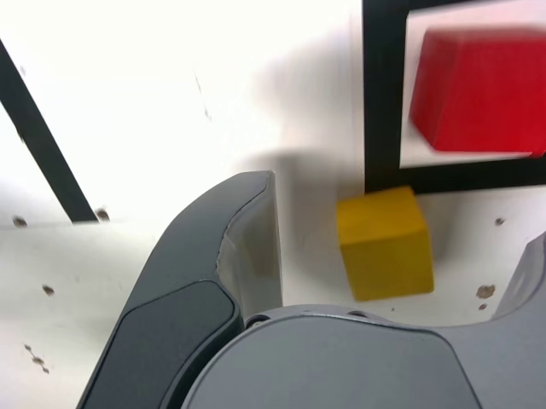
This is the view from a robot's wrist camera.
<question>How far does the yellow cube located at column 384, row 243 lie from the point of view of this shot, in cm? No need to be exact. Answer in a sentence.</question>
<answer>In this image, the depth of the yellow cube located at column 384, row 243 is roughly 15 cm.</answer>
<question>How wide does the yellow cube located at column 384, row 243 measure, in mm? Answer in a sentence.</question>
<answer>To grasp the yellow cube located at column 384, row 243, the gripper must open about 40 mm.</answer>
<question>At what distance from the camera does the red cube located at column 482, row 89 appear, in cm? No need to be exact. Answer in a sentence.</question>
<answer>The red cube located at column 482, row 89 appears at a camera distance of 11 cm.</answer>
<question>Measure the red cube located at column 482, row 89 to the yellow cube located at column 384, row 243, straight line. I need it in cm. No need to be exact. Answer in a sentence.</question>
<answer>distance from the red cube located at column 482, row 89 to the yellow cube located at column 384, row 243 is roughly 7 cm</answer>
